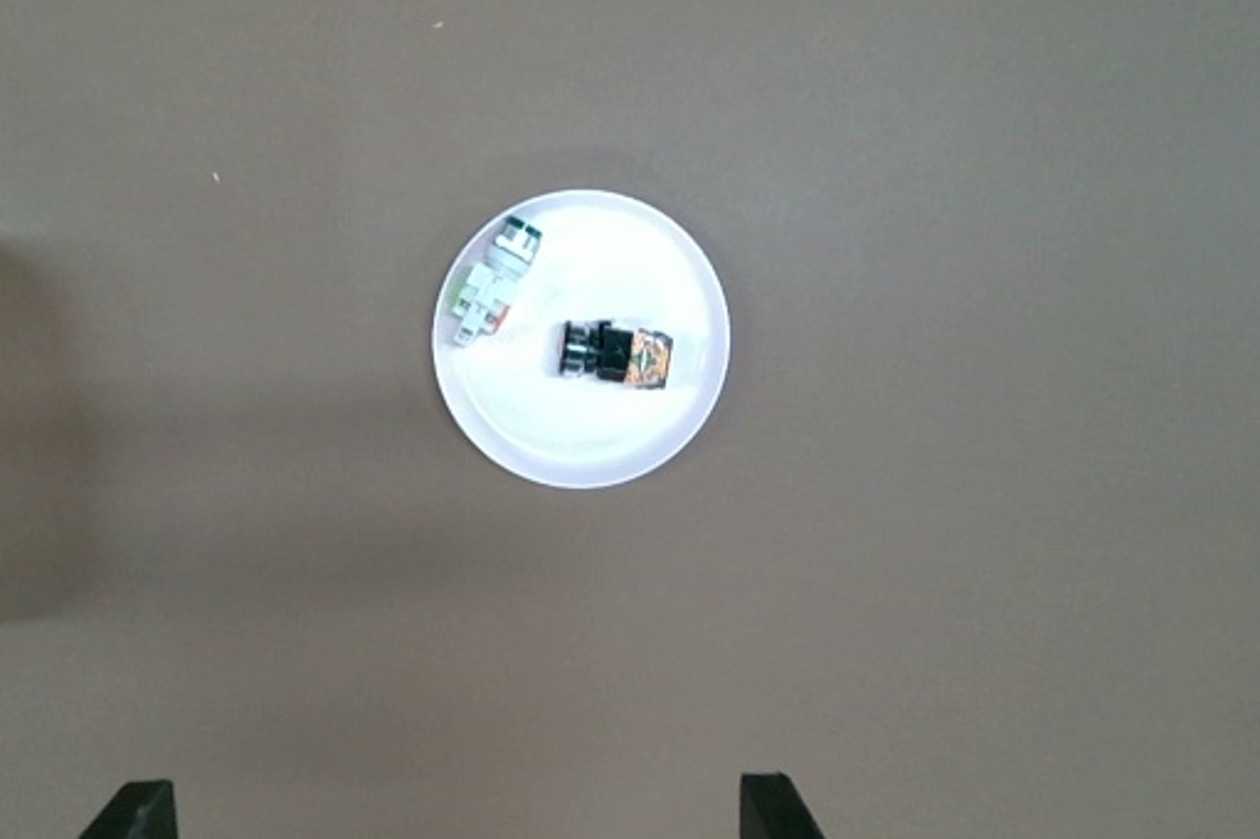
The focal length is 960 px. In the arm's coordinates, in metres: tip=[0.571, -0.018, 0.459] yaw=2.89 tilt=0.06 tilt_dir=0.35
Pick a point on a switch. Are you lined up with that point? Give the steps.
Switch: at (615, 354)
Where the gripper would land: (535, 432)
Error right in the image ≈ 0.050 m
Error up in the image ≈ 0.051 m
Image right, in the arm's axes = (cos(yaw), sin(yaw)) = (cos(2.89), sin(2.89)) = (-0.969, 0.249)
Image up, in the arm's axes = (-sin(yaw), cos(yaw)) = (-0.249, -0.969)
Move = error right * image right + error up * image up = 0.050 * (-0.969, 0.249) + 0.051 * (-0.249, -0.969) = (-0.061, -0.037) m
New position = tip + move = (0.571, -0.018) + (-0.061, -0.037) = (0.510, -0.055) m
Distance to move = sqrt((-0.061)^2 + (-0.037)^2) = 0.071 m
Lined up (within 0.02 m)? 0.071 >= 0.02, so no
